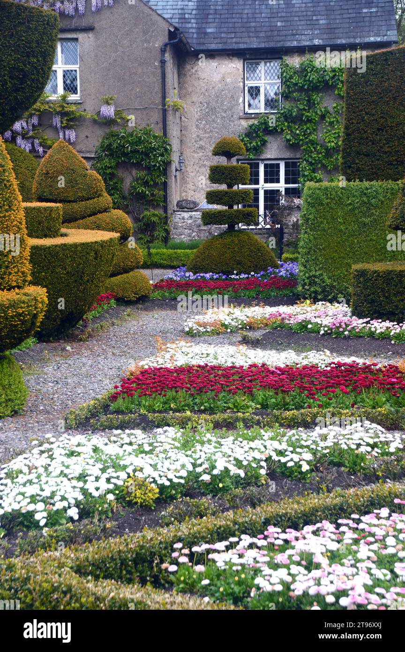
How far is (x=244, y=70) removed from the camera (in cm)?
2112

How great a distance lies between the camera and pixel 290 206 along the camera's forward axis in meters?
17.8

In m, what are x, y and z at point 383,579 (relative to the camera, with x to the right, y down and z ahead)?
(0.82, 1.16, 2.83)

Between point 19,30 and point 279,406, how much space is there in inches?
201

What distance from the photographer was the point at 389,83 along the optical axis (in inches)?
472

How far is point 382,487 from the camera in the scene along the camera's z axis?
13.0 feet

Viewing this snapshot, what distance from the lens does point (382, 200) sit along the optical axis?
11.9 m

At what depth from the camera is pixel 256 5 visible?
21.1 m

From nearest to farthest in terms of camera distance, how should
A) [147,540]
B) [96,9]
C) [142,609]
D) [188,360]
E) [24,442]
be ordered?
[142,609], [147,540], [24,442], [188,360], [96,9]

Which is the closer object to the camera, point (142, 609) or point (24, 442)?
point (142, 609)

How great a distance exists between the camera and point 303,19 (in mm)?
20734

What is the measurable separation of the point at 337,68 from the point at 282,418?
17.6m

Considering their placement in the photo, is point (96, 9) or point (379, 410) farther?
point (96, 9)

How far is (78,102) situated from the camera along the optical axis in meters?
20.2

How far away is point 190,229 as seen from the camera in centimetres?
1959

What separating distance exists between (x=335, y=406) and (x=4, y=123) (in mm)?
4842

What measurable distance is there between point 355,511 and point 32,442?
2.73 meters

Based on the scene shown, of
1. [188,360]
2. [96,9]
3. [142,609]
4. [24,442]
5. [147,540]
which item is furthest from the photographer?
[96,9]

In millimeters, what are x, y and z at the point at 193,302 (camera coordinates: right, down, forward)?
(-197, -510, 13367)

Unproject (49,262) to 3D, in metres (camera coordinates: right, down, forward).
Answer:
(-2.13, -0.88, 8.67)

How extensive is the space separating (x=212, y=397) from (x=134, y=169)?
15.2 meters

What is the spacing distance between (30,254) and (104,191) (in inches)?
172

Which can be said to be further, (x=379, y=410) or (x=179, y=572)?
(x=379, y=410)
